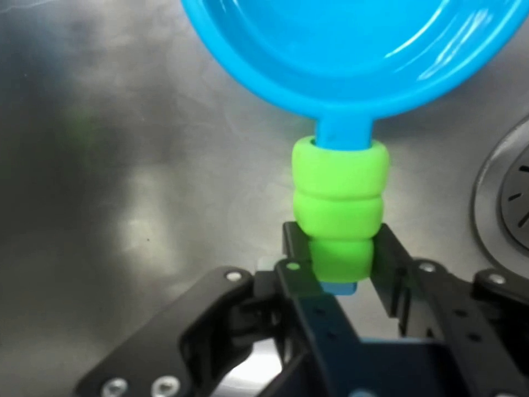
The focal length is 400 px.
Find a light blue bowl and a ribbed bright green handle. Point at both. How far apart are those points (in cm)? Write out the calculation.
Light blue bowl: at (348, 61), depth ~ 14.8 cm
Ribbed bright green handle: at (339, 175), depth ~ 14.5 cm
Offset in the image plane ~ 4.2 cm
Depth offset = 14.8 - 14.5 = 0.3 cm
Total distance = sqrt(offset in the image plane**2 + depth offset**2) = sqrt(4.2**2 + 0.3**2) = 4.2 cm
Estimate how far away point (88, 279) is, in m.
0.232
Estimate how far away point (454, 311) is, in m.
0.097
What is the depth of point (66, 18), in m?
0.189
